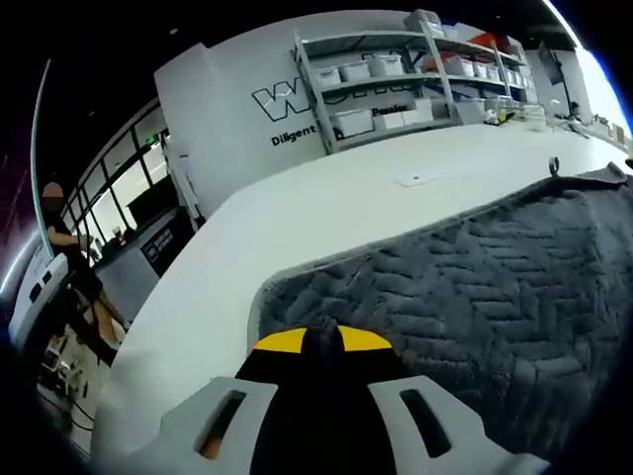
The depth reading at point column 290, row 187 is 0.521 m.
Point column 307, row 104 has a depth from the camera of 2.131 m.
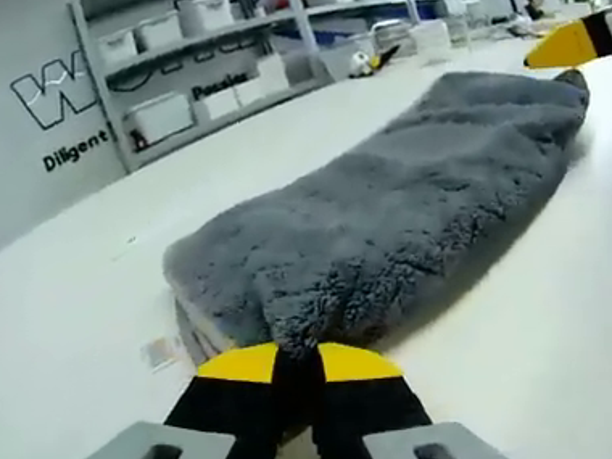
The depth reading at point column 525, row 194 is 0.157 m.
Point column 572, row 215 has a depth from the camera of 0.152 m.
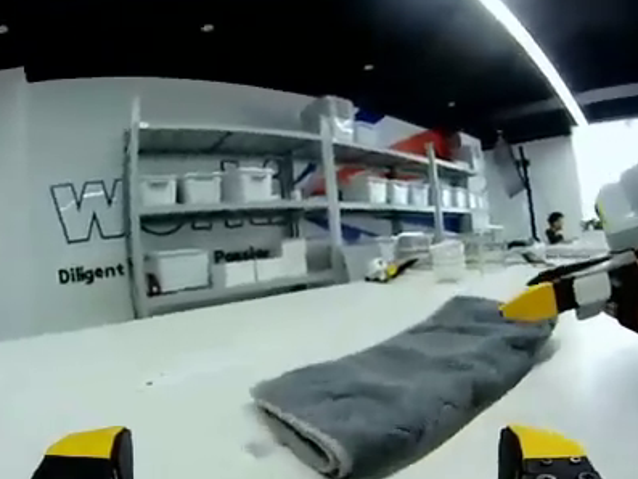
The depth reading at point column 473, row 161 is 4.536 m.
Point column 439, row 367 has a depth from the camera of 0.275 m.
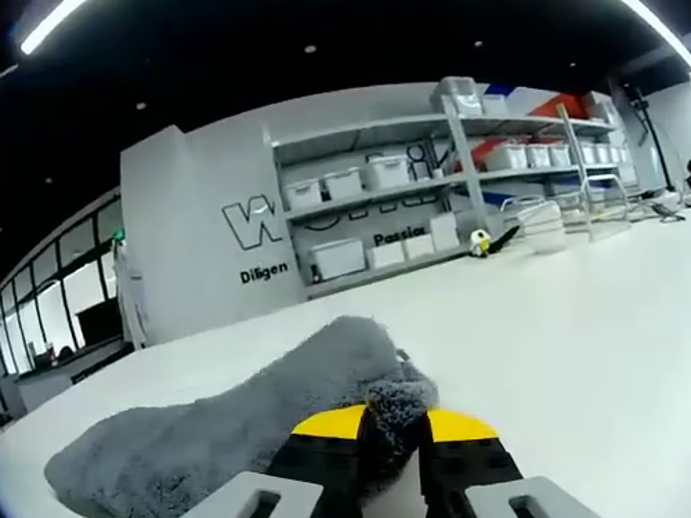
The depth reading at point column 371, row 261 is 2.267 m.
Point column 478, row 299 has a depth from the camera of 0.438 m.
